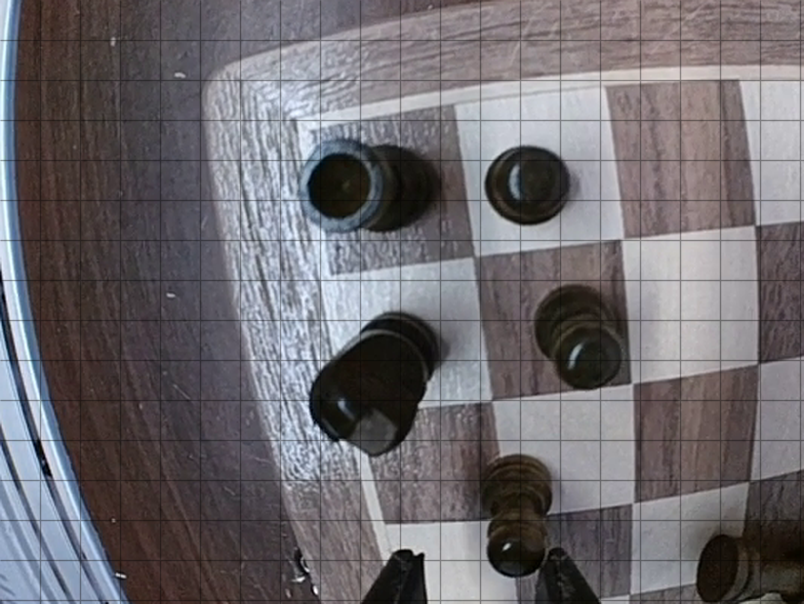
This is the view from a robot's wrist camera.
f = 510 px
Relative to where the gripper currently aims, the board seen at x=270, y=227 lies 2 in to the left and 2 in up.
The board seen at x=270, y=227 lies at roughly 4 in from the camera.
